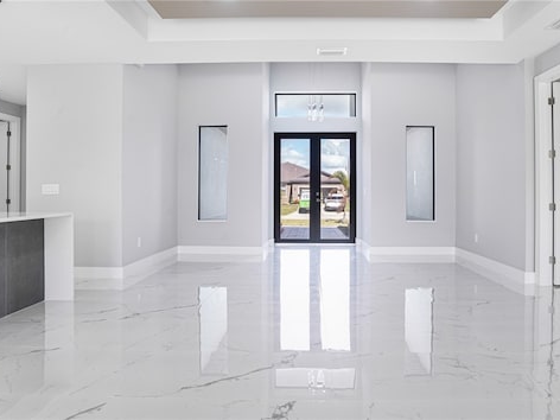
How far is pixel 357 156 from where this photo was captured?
969 cm

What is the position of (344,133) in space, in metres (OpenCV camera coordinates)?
(1.32, -1.55, 9.71)

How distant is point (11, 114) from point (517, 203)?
315 inches

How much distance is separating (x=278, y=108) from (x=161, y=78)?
3.14m

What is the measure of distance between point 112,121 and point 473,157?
4843 mm

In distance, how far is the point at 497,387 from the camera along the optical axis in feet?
7.72

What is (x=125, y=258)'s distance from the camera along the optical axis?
580cm

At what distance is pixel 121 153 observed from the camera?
5.66 meters

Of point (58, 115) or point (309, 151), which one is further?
point (309, 151)

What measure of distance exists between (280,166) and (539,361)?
758 centimetres

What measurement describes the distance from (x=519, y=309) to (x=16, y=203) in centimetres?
804

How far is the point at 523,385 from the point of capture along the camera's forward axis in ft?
7.79

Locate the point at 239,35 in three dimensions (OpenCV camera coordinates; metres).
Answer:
(-0.40, -1.73, 4.77)

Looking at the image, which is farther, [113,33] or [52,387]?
[113,33]

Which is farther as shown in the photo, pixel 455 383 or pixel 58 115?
pixel 58 115

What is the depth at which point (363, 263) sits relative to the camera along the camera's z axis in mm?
6908

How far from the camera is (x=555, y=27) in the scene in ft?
13.7

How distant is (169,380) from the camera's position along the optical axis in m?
2.54

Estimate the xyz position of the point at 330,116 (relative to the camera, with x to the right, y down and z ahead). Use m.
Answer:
(1.03, -1.89, 9.70)

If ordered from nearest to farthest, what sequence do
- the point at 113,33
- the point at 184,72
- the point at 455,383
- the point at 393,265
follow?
1. the point at 455,383
2. the point at 113,33
3. the point at 393,265
4. the point at 184,72

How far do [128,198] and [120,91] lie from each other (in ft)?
4.08

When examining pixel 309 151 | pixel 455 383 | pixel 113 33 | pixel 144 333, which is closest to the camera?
pixel 455 383

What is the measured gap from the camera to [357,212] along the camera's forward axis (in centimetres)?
976
